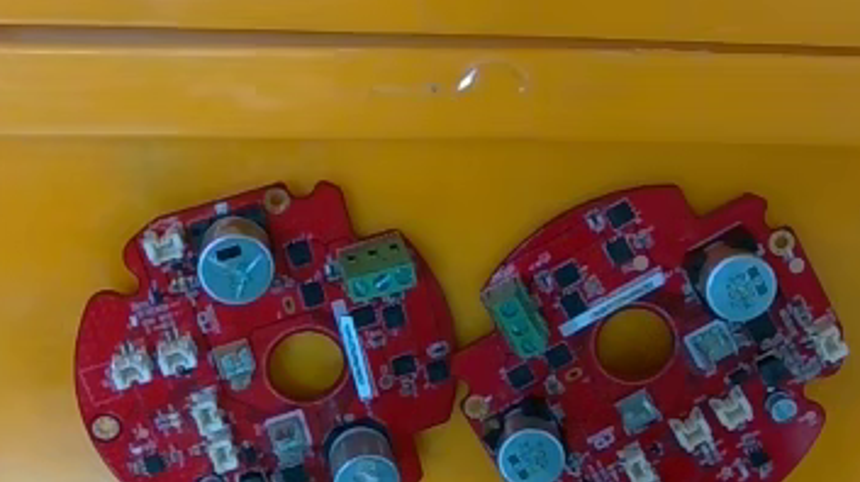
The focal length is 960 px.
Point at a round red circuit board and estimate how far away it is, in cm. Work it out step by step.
Location: (744, 315)
Opposite edges: (486, 445), (817, 280)
Apparent size = sqrt((817 - 486)^2 + (445 - 280)^2) = 370 px
Physical size ≈ 9.0 cm
Distance from the camera = focal length * physical size / apparent size = 960 * 9.0 / 370 = 23.4 cm
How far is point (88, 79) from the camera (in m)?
0.150
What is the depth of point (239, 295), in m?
0.207
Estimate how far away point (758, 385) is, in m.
0.236
